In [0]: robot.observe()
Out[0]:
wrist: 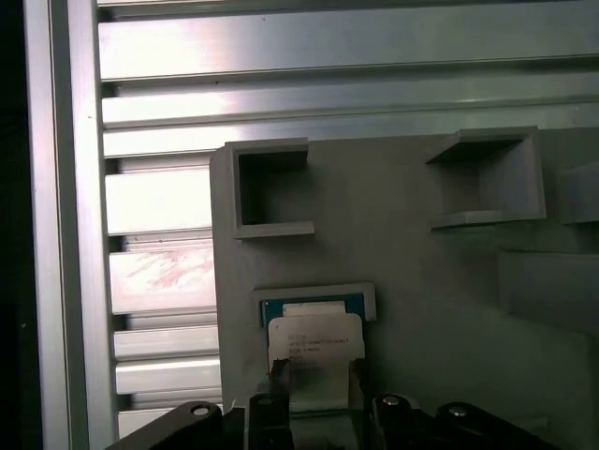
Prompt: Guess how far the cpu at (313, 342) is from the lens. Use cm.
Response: ~16.7 cm

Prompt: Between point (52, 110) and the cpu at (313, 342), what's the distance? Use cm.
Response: ~17.5 cm

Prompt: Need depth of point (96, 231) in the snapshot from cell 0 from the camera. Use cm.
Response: ~18.7 cm

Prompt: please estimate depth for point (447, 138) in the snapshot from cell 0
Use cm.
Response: ~15.8 cm

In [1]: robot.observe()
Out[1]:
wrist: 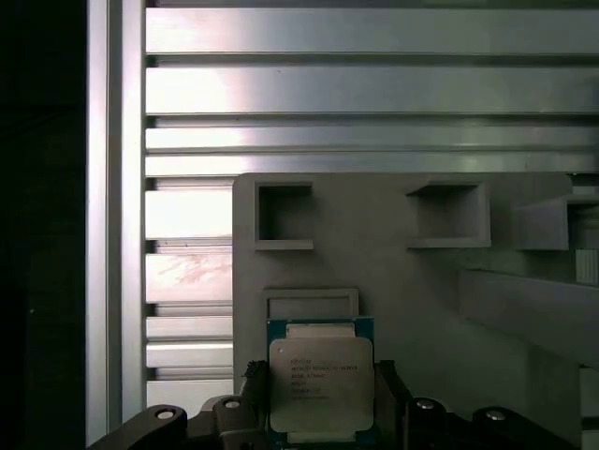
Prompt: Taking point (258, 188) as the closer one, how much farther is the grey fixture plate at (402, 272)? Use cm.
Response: ~3.8 cm

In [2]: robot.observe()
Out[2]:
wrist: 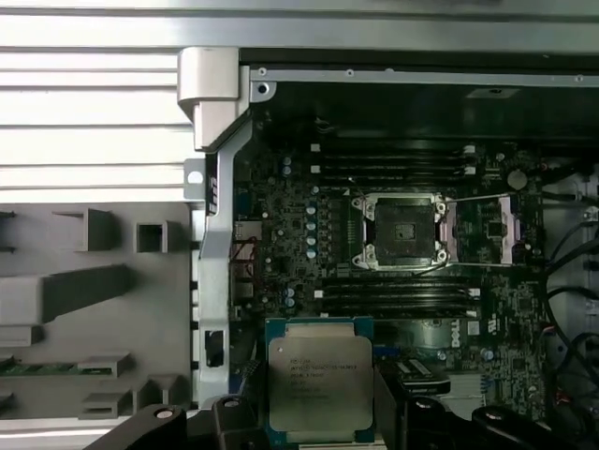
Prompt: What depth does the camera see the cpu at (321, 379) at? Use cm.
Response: ~15.1 cm

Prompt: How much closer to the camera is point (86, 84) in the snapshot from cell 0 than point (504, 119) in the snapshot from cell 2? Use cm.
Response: 12.1 cm

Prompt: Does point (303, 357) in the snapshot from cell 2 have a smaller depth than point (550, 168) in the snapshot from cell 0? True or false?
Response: True

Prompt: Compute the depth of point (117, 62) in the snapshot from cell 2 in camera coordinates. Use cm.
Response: ~37.3 cm

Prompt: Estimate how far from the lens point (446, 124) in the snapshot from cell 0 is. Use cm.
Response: ~19.5 cm

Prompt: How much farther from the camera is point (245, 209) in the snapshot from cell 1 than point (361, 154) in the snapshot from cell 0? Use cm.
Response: 4.2 cm

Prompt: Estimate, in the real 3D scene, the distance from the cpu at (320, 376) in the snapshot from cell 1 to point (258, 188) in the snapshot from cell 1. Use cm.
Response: ~9.6 cm

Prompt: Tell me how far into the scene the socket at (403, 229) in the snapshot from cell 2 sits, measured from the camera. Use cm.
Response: ~36.0 cm

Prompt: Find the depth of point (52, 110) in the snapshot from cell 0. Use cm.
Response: ~18.8 cm

